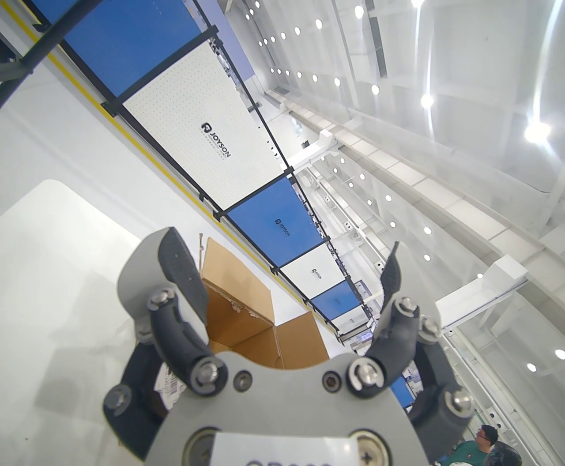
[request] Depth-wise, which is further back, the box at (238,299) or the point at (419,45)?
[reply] the point at (419,45)
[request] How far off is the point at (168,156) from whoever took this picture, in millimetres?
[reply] about 2176 mm
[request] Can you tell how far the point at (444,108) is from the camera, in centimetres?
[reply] about 667.5 cm
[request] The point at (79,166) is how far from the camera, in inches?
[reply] about 46.8 in
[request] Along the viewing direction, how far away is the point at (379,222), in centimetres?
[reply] about 1035.9 cm
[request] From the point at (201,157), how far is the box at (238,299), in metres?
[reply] about 2.193 m
